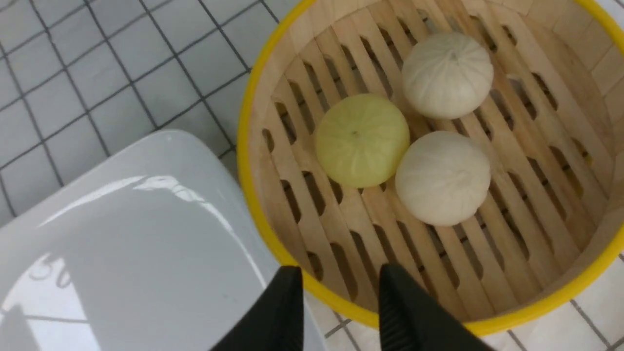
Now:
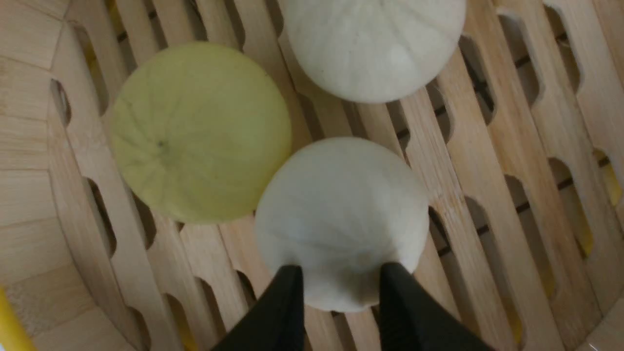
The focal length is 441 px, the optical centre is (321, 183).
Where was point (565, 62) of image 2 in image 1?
[548, 97]
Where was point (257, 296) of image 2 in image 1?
[389, 239]
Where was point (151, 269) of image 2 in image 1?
[323, 227]
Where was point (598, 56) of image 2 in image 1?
[564, 90]
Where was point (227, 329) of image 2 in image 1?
[373, 262]
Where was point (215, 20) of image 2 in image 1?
[350, 93]
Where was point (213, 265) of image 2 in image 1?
[360, 222]
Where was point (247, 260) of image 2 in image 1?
[381, 217]
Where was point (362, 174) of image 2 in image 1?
[454, 139]
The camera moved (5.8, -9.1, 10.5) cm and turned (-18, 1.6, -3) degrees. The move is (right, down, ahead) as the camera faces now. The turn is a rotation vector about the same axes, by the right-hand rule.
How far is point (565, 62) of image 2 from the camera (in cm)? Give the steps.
Same point in image 1: (548, 97)
Lens distortion: small
With the camera's turn undone = (548, 97) rotated by (18, -1.6, 3) degrees = (566, -45)
Parallax in y = -45 − 62 = -107 px
Pixels from centre = -45 − 183 = -228 px
Depth = (focal length × move down − pixels from centre × move ahead) ÷ parallax = (441 × (-9.1) − (-228) × 10.5) ÷ (-107) = (-4013.1 − (-2394)) ÷ (-107) = -1619.1 ÷ (-107) = 15.1 cm
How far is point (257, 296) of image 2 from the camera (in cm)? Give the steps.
Same point in image 1: (389, 239)
Lens distortion: small
With the camera's turn undone = (389, 239) rotated by (18, -1.6, 3) degrees = (378, 102)
Parallax in y = 102 − 296 = -194 px
Pixels from centre = 102 − 183 = -81 px
Depth = (focal length × move down − pixels from centre × move ahead) ÷ parallax = (441 × (-9.1) − (-81) × 10.5) ÷ (-194) = (-4013.1 − (-850.5)) ÷ (-194) = -3162.6 ÷ (-194) = 16.3 cm
